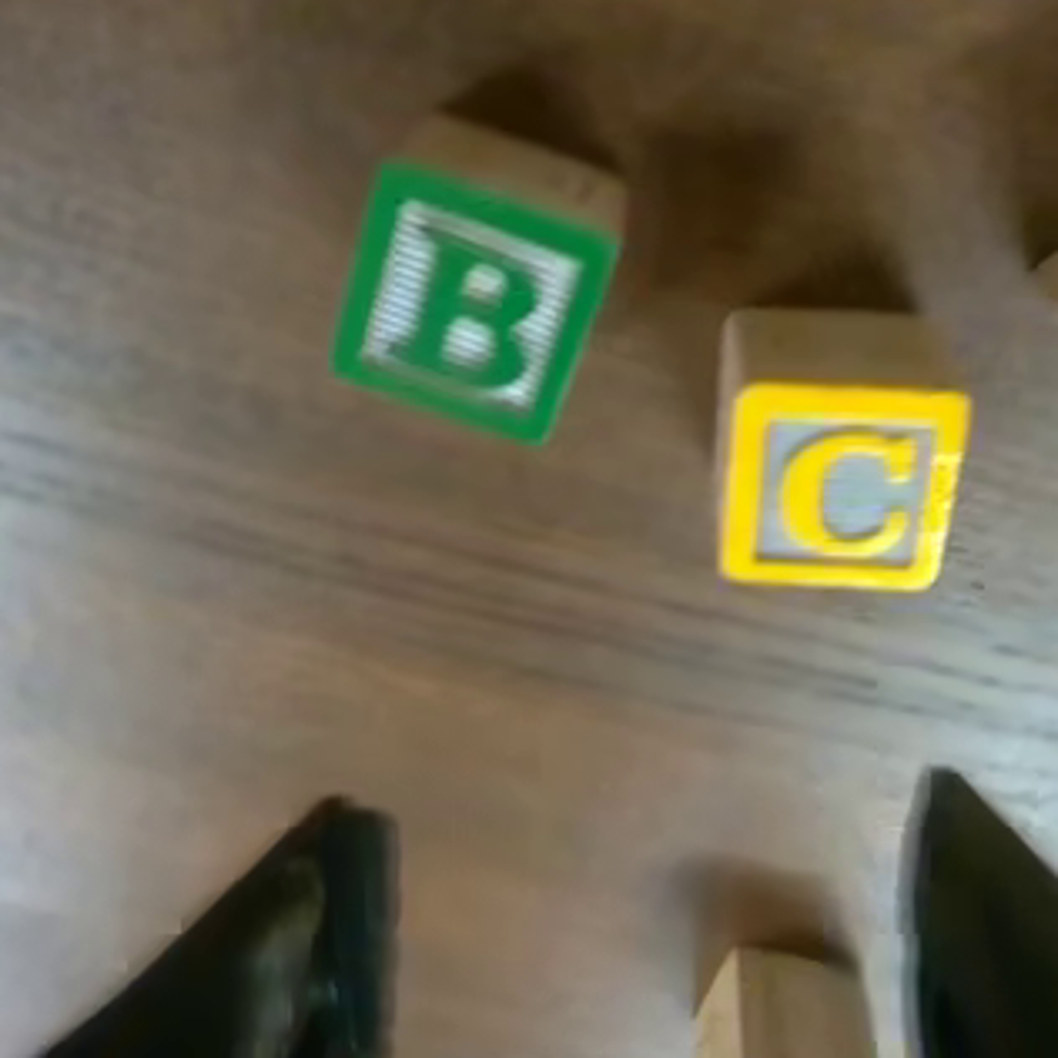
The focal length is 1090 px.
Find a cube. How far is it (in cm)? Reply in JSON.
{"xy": [845, 400], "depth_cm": 13.9}
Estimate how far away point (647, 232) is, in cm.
16.1
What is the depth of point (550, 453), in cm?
18.0
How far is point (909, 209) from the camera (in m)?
0.157
